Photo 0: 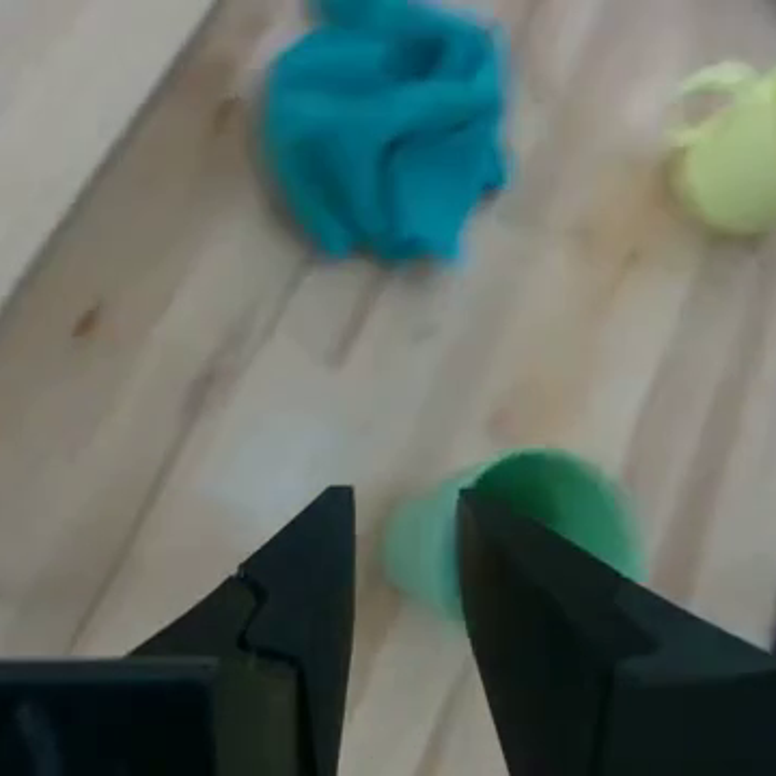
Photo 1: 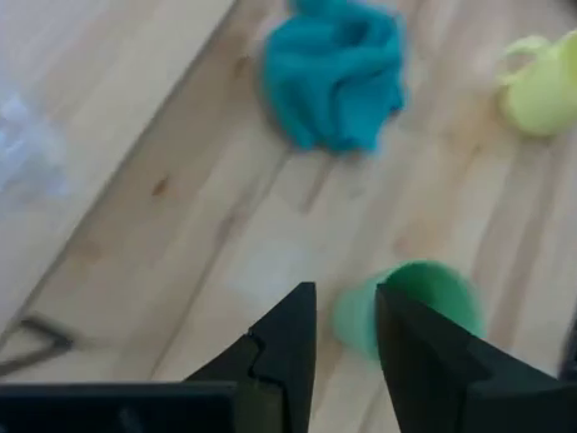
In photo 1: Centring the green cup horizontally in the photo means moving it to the left.
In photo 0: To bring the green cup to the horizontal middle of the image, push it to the left.
